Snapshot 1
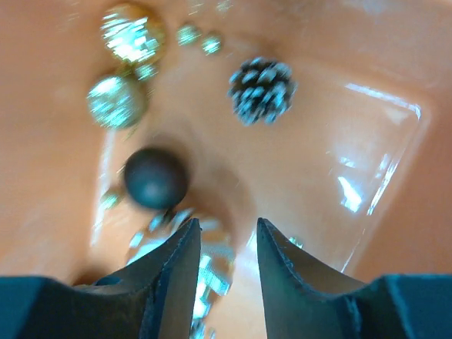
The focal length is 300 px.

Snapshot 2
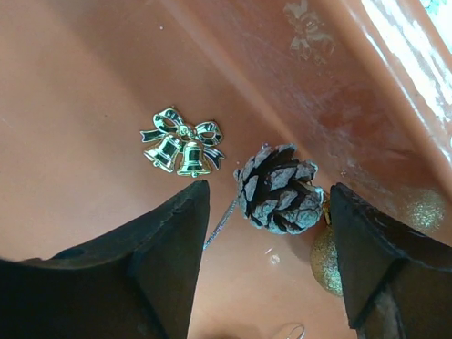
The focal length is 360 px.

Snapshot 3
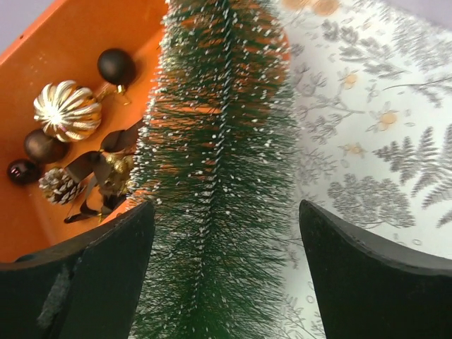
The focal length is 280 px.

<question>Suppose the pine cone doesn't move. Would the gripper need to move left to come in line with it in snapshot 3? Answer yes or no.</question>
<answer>yes</answer>
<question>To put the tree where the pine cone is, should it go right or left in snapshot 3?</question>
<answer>left</answer>
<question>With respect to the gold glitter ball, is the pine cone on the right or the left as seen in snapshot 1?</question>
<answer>right</answer>
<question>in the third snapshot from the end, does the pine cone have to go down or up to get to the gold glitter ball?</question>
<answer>up</answer>
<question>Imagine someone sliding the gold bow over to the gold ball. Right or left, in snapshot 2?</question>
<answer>right</answer>
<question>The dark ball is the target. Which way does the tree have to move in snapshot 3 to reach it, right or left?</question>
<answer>left</answer>
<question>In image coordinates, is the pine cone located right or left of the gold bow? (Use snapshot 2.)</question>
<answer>right</answer>
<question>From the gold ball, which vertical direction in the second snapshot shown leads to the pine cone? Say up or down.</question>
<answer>up</answer>
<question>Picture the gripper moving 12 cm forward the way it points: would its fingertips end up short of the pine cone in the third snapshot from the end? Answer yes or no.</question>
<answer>no</answer>
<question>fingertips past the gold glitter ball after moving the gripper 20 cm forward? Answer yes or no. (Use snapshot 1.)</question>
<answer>yes</answer>
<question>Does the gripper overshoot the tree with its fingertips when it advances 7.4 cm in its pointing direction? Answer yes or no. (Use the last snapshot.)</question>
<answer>yes</answer>
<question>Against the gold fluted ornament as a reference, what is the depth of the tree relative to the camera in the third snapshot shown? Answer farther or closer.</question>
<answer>closer</answer>
